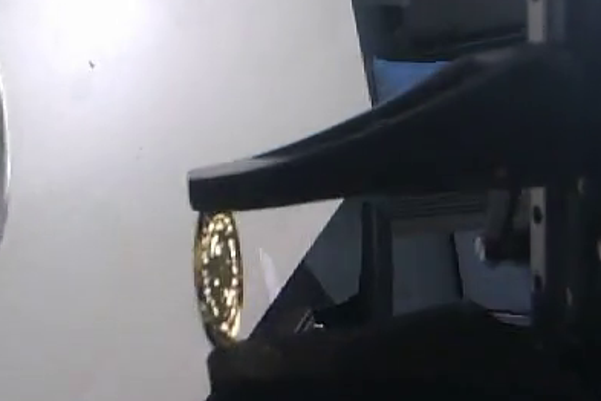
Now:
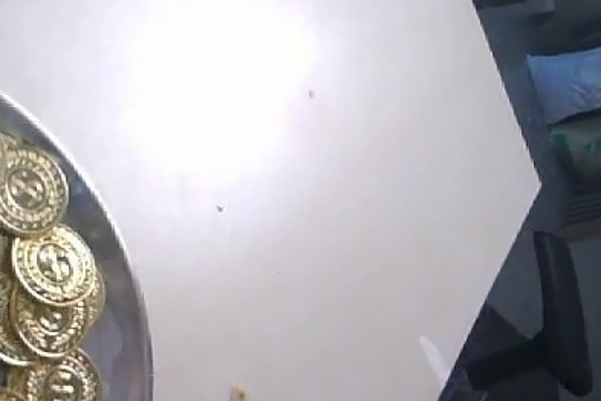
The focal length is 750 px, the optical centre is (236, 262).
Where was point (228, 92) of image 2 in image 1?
out of view
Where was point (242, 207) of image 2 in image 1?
[114, 72]
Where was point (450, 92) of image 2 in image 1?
[315, 37]
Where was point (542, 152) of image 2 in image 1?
hidden
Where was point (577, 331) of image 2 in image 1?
[385, 299]
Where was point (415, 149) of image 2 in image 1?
[278, 77]
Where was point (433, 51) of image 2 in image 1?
out of view
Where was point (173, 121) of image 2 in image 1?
out of view
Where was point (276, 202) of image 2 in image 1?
[146, 79]
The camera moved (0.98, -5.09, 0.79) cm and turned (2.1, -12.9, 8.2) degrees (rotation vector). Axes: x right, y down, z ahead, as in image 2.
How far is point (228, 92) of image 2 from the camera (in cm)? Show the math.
In image 1: out of view, so can't triangulate
Estimated depth ≈ 39.8 cm
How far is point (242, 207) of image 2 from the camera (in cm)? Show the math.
In image 1: (114, 72)
Lens distortion: small
With the camera's turn undone = (114, 72) rotated by (-2.1, 12.9, -8.2) degrees = (260, 110)
Shift in y = 110 − 207 = -97 px
Pixels from centre = 110 − 262 = -152 px
Depth = (focal length × move down − pixels from centre × move ahead) ÷ shift = (750 × (-5.09) − (-152) × 0.79) ÷ (-97) = (-3817.5 − (-120.08)) ÷ (-97) = -3697.42 ÷ (-97) = 38.1 cm
